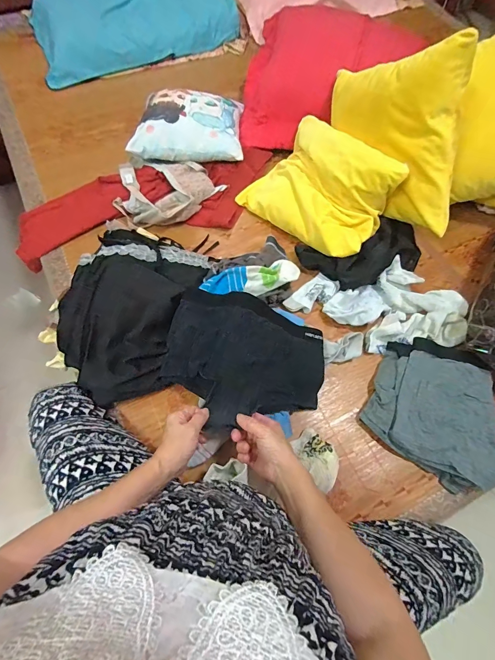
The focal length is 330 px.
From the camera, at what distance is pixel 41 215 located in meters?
0.831

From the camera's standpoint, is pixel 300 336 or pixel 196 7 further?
pixel 196 7

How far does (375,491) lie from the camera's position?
60.7cm

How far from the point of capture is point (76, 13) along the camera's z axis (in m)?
1.047

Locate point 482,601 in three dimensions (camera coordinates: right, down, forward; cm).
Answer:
(82.5, 95.5, 113.8)

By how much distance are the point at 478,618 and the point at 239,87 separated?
2007mm

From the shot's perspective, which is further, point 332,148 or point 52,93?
point 52,93

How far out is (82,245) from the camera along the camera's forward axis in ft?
2.604

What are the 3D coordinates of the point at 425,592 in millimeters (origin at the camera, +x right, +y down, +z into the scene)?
(264, 388, 480)

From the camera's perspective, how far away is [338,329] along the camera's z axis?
2.425ft

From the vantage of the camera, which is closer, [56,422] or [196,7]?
[56,422]

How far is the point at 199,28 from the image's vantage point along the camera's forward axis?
1.132 meters

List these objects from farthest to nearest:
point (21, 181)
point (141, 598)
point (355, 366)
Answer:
1. point (21, 181)
2. point (355, 366)
3. point (141, 598)

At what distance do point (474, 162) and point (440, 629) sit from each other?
5.465ft

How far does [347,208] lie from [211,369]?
0.503m

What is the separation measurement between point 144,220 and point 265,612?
0.814 m

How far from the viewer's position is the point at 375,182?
0.709 m

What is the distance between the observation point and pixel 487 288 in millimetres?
662

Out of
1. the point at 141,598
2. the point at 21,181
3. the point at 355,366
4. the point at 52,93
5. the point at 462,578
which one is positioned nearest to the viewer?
the point at 141,598

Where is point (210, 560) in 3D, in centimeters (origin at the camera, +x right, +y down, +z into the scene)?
(-2.9, 18.6, 26.4)

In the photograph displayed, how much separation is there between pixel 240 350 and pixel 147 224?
46.4cm

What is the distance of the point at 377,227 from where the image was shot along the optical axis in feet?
2.582

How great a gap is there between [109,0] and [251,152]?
2.522ft
